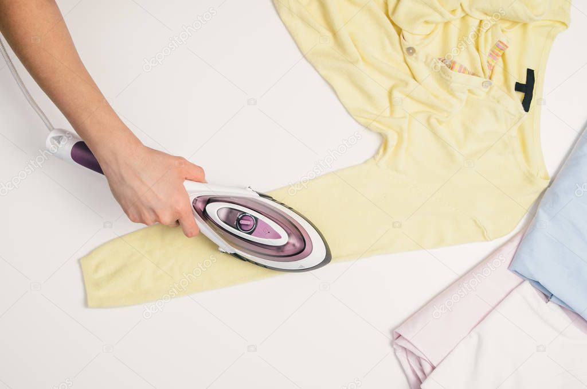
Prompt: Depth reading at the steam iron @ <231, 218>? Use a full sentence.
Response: From the viewpoint of this photo, the steam iron @ <231, 218> is 70.1 cm away.

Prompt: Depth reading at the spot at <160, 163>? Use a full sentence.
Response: From the viewpoint of this photo, the spot at <160, 163> is 67.2 cm away.

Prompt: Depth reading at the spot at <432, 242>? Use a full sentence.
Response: From the viewpoint of this photo, the spot at <432, 242> is 78.8 cm away.

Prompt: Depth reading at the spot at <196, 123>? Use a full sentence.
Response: From the viewpoint of this photo, the spot at <196, 123> is 80.6 cm away.

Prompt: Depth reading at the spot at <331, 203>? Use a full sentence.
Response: From the viewpoint of this photo, the spot at <331, 203> is 78.6 cm away.

